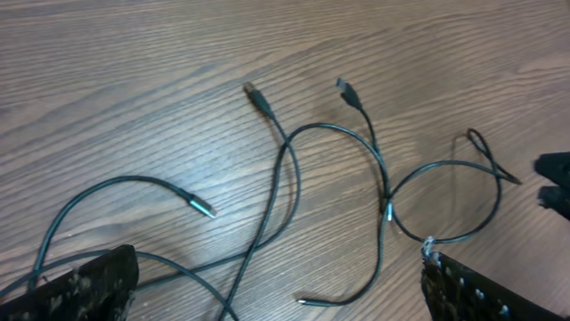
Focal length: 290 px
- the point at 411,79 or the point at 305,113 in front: the point at 305,113
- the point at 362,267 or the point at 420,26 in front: the point at 362,267
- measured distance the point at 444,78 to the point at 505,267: 11.1 inches
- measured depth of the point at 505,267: 15.7 inches
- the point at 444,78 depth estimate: 17.0 inches
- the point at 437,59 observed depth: 17.1 inches
